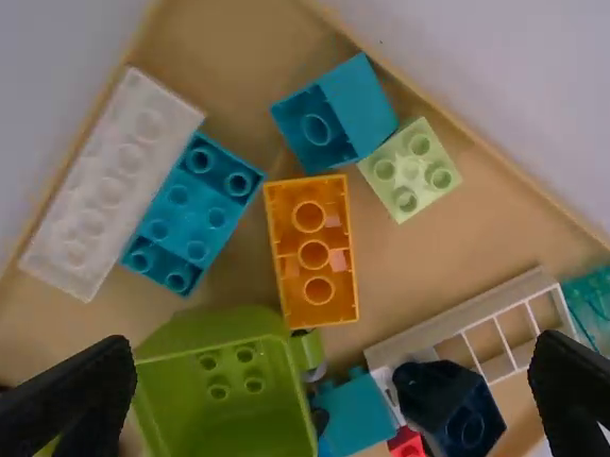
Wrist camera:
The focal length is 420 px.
Q1. What lateral offset separates the orange block from the gripper's fingertips? In millimeters, please.
A1. 9 left

Q2. I need the approach-axis distance from the fingertips to the orange block. In millimeters, please. Number only.
A2. 78

